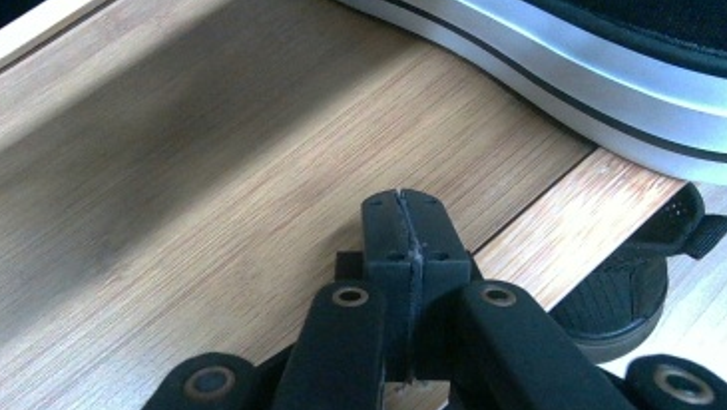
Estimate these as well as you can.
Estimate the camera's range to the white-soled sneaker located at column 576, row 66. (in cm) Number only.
10.7
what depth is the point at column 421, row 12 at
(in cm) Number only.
13.6
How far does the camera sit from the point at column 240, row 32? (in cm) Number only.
16.5
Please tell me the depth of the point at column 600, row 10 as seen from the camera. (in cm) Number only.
10.4
